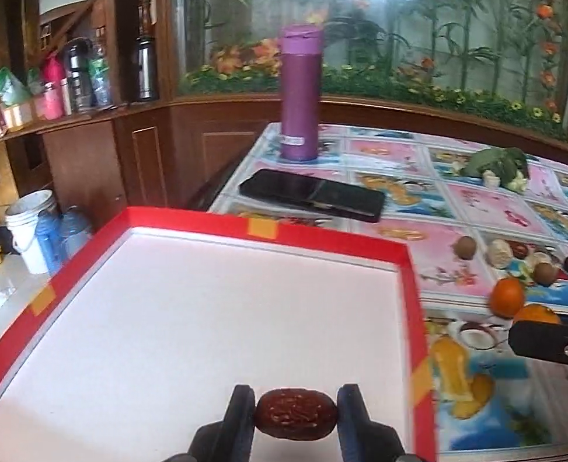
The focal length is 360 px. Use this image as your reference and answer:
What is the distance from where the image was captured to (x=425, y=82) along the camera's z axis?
1323 millimetres

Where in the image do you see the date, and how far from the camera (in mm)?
[297, 414], 105 mm

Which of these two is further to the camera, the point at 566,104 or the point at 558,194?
the point at 566,104

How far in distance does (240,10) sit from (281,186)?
1220 millimetres

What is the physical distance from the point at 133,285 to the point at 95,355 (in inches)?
2.97

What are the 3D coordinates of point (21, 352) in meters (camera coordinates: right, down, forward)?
(-0.182, 0.072, 0.189)

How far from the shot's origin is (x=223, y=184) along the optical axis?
45.6 centimetres

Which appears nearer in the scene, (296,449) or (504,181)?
(296,449)

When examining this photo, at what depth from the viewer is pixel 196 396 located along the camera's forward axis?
0.183 meters

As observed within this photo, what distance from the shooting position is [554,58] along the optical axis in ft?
3.731

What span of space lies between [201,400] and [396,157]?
0.547 m

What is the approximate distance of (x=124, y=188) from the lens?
1467 mm

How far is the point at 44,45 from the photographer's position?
152.2 centimetres

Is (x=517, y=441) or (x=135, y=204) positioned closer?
(x=517, y=441)

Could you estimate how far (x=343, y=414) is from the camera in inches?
3.92

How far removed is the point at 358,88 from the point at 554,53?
0.953m

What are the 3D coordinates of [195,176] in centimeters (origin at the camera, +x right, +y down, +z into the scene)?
(-39.2, -25.5, 157.6)

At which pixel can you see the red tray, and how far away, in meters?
(408, 274), 0.268 meters

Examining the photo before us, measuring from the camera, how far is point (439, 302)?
0.276m
